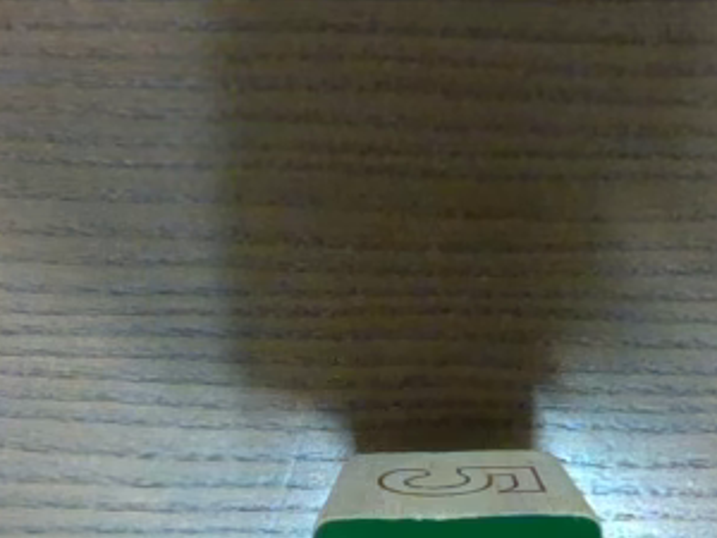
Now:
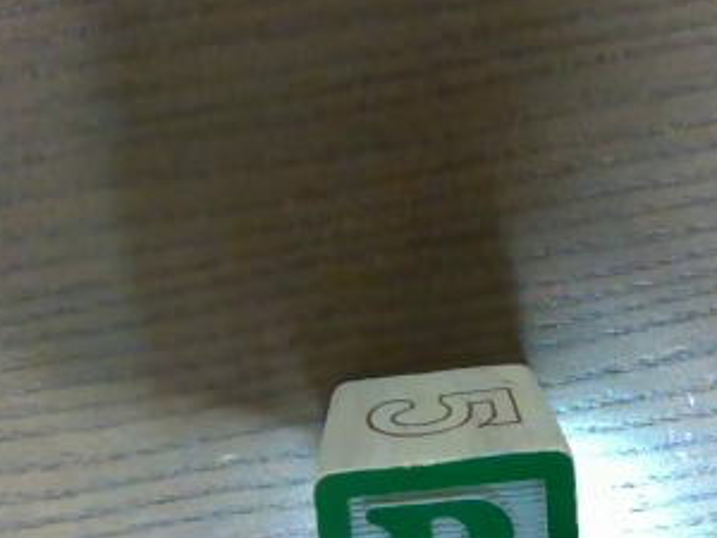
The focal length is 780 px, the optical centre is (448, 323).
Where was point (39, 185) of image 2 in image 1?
[204, 190]
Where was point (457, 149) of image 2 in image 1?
[601, 233]
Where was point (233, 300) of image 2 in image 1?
[359, 331]
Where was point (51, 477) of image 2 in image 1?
[145, 465]
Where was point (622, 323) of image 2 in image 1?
[716, 422]
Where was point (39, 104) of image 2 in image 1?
[223, 116]
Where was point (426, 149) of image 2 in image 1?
[572, 227]
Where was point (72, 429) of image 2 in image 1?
[177, 424]
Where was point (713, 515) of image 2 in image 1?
out of view
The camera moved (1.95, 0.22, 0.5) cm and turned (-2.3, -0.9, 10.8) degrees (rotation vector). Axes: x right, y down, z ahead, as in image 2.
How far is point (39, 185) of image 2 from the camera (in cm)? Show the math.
In image 1: (204, 190)
Lens distortion: small
Corrected for the turn = (204, 190) rotated by (2.3, 0.9, -10.8) degrees = (192, 206)
Disparity in x = 192 - 39 = 153 px
Pixels from centre = 192 - 448 = -256 px
Depth = (focal length × move right - pixels from centre × move ahead) / disparity = (780 × 1.95 - (-256) × 0.5) / 153 = (1521 - (-128)) / 153 = 1649 / 153 = 10.8 cm
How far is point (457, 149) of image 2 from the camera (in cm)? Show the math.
In image 1: (601, 233)
Lens distortion: small
Corrected for the turn = (601, 233) rotated by (2.3, 0.9, -10.8) degrees = (592, 172)
Disparity in x = 592 - 457 = 135 px
Pixels from centre = 592 - 448 = 144 px
Depth = (focal length × move right - pixels from centre × move ahead) / disparity = (780 × 1.95 - 144 × 0.5) / 135 = (1521 - 72) / 135 = 1449 / 135 = 10.7 cm
